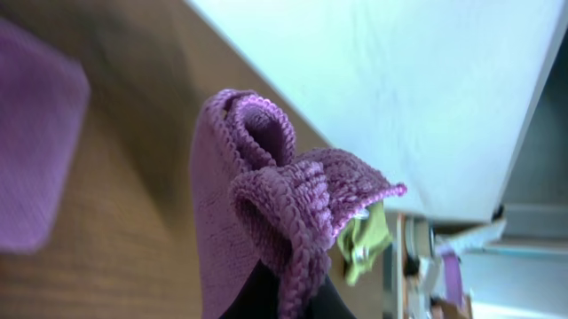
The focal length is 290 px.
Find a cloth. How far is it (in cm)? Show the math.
Position in the image: (44, 84)
Edges: (44, 44), (44, 242)
Apparent size = 242 - 44 = 198 px
True size: about 13.4 cm
Depth = focal length * true size / apparent size = 290 * 13.4 / 198 = 19.6 cm
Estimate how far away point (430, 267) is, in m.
1.36
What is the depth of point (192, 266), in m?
0.29
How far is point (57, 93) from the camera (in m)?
0.20
